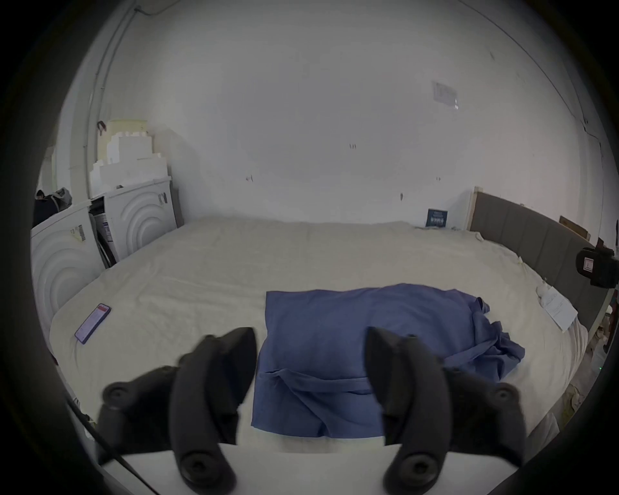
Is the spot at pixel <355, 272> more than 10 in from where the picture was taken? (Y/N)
Y
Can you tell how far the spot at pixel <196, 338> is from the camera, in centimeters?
31.4
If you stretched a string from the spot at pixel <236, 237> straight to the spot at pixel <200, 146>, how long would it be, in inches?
31.3
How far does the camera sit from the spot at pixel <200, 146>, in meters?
1.027
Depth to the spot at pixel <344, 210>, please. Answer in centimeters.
114.2
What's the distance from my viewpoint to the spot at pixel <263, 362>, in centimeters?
28.4
